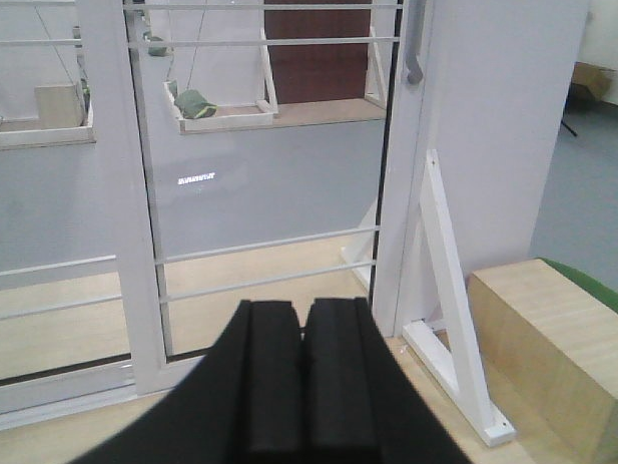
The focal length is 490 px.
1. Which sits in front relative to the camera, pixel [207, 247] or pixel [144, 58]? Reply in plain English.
Of pixel [144, 58] and pixel [207, 247], the one nearer the lens is pixel [144, 58].
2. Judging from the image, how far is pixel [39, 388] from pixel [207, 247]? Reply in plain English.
The Euclidean distance from pixel [39, 388] to pixel [207, 247] measures 51.2 centimeters.
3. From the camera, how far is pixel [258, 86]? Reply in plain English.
The distance between the camera and pixel [258, 86] comes out to 101.8 centimeters.
